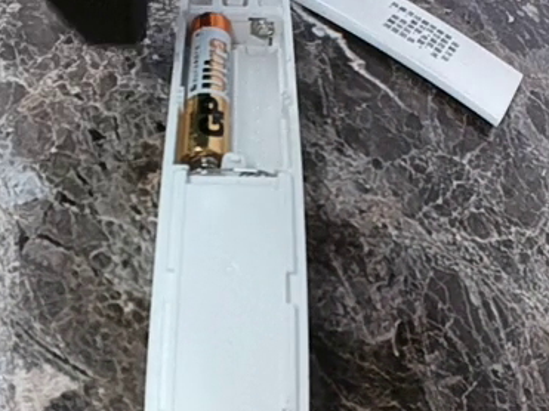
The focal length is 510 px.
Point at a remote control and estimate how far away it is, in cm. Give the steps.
Position in the image: (224, 321)
Opposite edges: (153, 287), (307, 287)
Size in pixels = 307 - 153 = 154 px
True size: about 2.9 cm
Depth = focal length * true size / size in pixels = 510 * 2.9 / 154 = 9.6 cm
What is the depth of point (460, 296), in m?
0.119
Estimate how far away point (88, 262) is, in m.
0.118
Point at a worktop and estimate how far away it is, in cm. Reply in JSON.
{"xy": [531, 321], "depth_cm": 11.6}
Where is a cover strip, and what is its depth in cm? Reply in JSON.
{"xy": [369, 11], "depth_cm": 15.0}
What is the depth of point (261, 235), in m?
0.097
